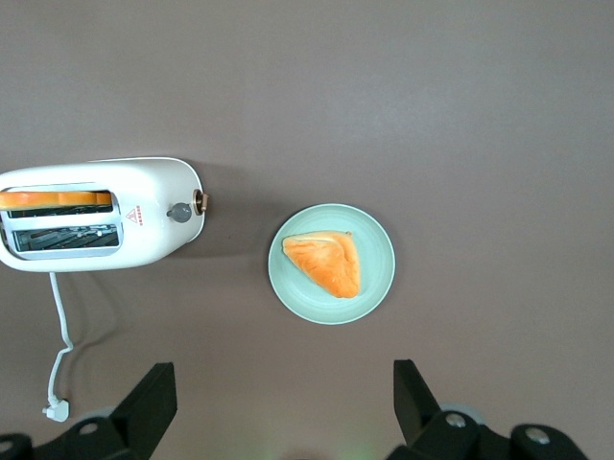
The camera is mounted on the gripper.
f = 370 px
How far does the button located at (x=180, y=213) sit from the surface at (x=518, y=173) (cm)? Reply in plain English. Going straight from the surface at (x=518, y=173) to the button located at (x=180, y=213) covers 50.3 cm.
Looking at this photo, is the surface at (x=56, y=366) farther from the camera than the button located at (x=180, y=213)? yes
how far is it the surface at (x=488, y=322) to the surface at (x=419, y=27)
Measure in cm. Reply in plain English. The distance from the surface at (x=488, y=322) to the surface at (x=419, y=27) is 48.4 cm.
Please verify whether the lens is less than 100 cm from the surface at (x=488, y=322). yes
Tell me the distance between the camera and the surface at (x=252, y=48). Measure in cm. Reply in plain English. Relative to the camera, the surface at (x=252, y=48) sits at a depth of 54.4 cm.
